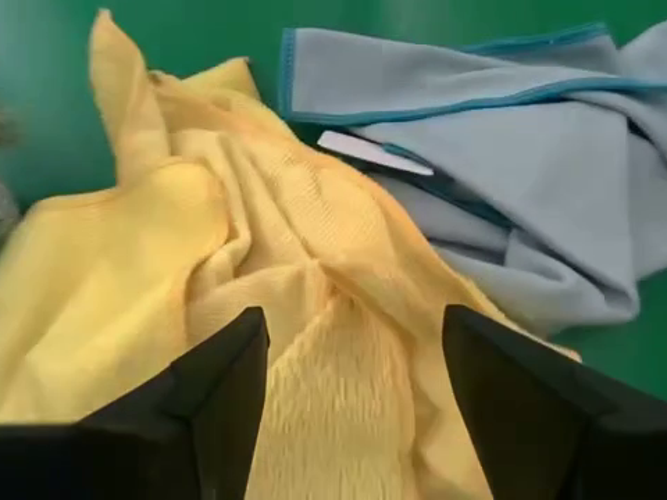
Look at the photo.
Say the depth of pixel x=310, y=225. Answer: About 17.3 cm.
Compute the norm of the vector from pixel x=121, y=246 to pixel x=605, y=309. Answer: 18.4 cm
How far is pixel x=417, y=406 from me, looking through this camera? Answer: I'd estimate 15.6 cm.
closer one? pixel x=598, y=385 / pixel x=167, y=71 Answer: That would be pixel x=598, y=385.
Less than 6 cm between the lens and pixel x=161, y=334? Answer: no
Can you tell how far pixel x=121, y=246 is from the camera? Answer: It's 17.2 cm away.
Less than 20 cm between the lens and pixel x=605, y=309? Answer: yes
